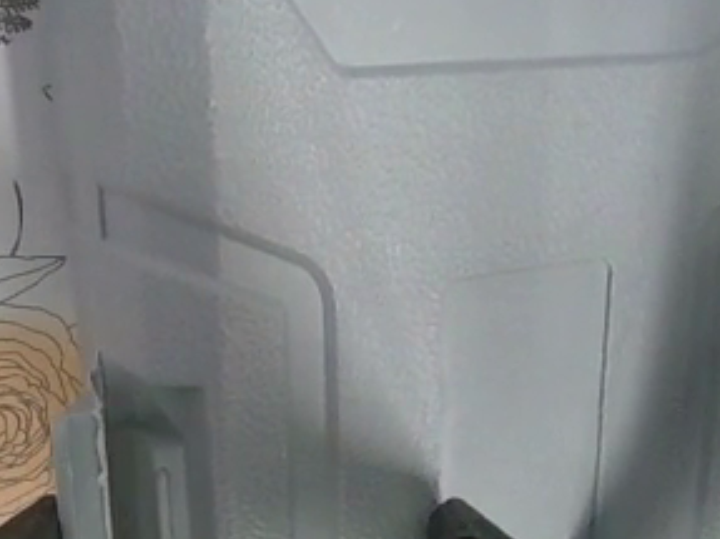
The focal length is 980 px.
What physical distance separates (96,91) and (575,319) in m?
0.08

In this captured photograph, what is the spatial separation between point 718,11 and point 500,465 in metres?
0.07

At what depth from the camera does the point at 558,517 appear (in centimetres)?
16.0

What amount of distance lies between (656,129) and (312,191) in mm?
58

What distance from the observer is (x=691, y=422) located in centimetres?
17.1

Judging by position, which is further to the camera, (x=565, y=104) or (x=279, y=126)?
(x=565, y=104)

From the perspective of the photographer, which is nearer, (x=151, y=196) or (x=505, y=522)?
(x=151, y=196)

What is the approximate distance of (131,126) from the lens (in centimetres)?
11.9

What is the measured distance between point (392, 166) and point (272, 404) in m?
0.04

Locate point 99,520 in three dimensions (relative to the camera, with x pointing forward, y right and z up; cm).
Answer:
(13.2, -3.7, -3.5)

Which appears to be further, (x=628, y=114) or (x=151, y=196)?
(x=628, y=114)

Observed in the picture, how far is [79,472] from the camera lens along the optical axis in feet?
0.42

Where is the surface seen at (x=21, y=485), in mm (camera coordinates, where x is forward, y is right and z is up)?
(163, -59, -37)

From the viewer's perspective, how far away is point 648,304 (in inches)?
6.33

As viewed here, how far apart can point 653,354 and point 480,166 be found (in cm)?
4.9

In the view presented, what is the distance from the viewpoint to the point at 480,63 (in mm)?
137

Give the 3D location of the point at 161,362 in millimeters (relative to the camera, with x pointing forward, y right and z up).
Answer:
(126, -26, -12)

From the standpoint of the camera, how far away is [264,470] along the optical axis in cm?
13.1

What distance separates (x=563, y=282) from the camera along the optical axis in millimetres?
151

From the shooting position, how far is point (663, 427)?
168 mm
